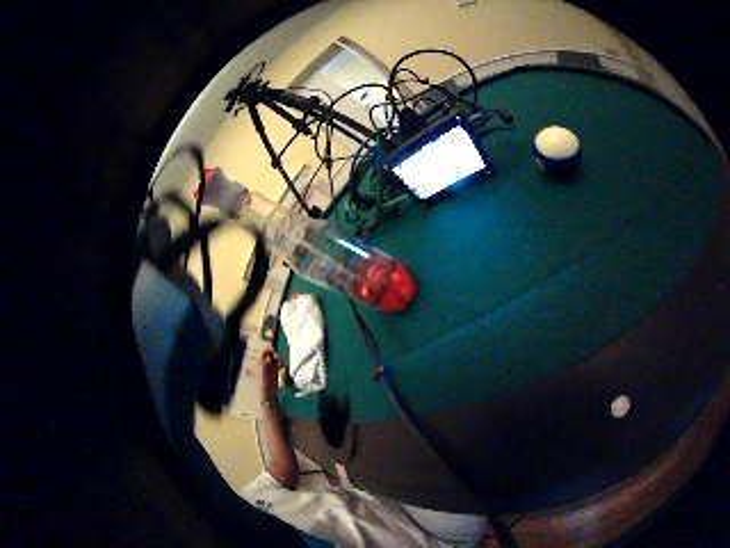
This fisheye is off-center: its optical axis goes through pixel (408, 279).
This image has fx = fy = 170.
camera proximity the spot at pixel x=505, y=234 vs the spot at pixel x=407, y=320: The spot at pixel x=505, y=234
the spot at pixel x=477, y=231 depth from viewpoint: 19.1 centimeters
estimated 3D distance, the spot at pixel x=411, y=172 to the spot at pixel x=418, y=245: 10.9 centimeters
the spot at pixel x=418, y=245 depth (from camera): 25.5 centimeters
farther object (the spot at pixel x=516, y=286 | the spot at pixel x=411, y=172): The spot at pixel x=411, y=172
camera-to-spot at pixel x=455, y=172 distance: 22.0 centimeters
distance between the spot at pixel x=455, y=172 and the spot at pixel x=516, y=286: 18.5 centimeters
